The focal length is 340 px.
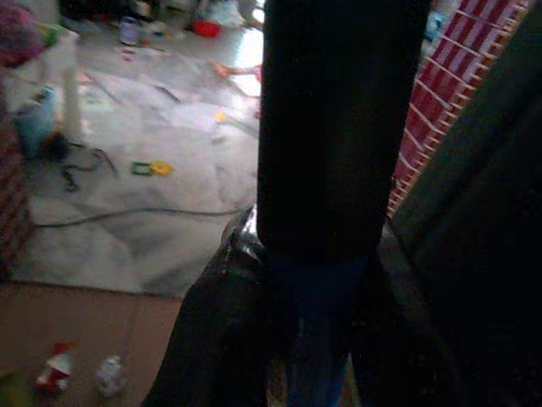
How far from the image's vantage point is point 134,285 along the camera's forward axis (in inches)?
35.23

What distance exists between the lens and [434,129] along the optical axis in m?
0.70

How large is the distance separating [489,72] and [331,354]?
698 mm

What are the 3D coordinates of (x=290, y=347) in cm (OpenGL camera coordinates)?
(0.4, -3.0, -7.2)

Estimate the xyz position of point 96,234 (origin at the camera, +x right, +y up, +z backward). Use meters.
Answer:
(-0.498, -0.096, -0.980)

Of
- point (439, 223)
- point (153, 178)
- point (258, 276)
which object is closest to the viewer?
point (258, 276)

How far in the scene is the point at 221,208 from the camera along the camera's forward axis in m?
1.21

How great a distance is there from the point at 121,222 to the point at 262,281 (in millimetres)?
1074

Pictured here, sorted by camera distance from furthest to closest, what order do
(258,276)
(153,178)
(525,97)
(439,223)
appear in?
1. (153,178)
2. (439,223)
3. (525,97)
4. (258,276)

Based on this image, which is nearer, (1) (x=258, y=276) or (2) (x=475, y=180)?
(1) (x=258, y=276)

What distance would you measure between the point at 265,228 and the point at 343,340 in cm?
3.1

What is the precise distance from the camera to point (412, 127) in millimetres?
771

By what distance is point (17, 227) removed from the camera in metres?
0.83

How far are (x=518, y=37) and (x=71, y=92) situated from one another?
119.0cm

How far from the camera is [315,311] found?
68 mm

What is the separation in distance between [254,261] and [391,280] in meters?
0.03

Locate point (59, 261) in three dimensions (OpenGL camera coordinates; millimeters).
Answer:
(-547, -157, -889)

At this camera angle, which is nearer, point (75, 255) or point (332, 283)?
point (332, 283)

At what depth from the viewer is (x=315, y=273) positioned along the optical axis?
0.06 m

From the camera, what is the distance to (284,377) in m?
0.07

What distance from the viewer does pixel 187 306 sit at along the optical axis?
0.203ft

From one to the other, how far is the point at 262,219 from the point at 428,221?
84.4 centimetres

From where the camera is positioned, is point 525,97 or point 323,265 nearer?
point 323,265
